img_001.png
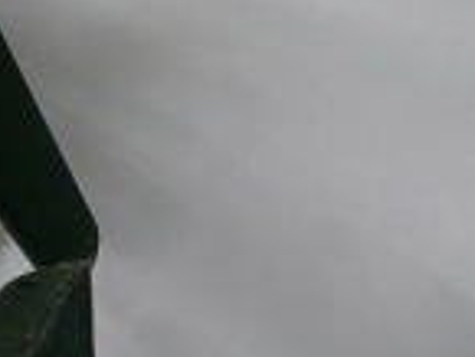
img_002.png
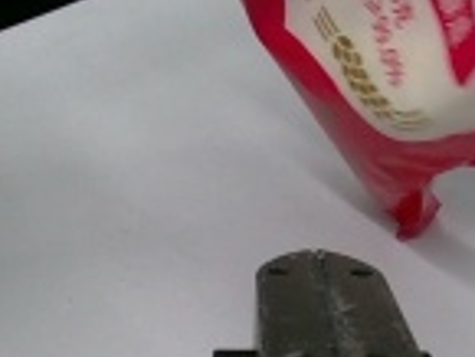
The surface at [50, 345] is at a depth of 22.6 centimeters.
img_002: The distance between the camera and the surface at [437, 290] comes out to 21.4 centimeters.
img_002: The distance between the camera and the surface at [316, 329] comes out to 8.7 centimeters.
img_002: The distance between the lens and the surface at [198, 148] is 30.1 centimeters.
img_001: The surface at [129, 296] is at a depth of 15.4 centimeters.
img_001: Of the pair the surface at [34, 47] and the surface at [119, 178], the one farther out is the surface at [34, 47].
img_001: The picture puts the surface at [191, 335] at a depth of 14.5 centimeters.
